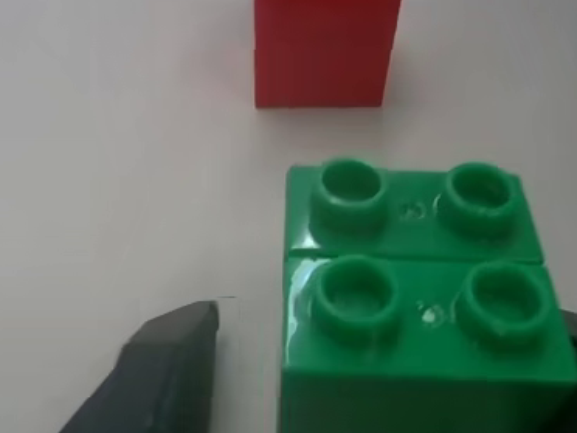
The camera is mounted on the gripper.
depth reading for the bright green cube seen at (421, 328): 7.0 cm
depth reading for the spot at (427, 123): 14.5 cm
depth reading for the spot at (252, 396): 9.5 cm
depth reading for the spot at (442, 332): 7.0 cm
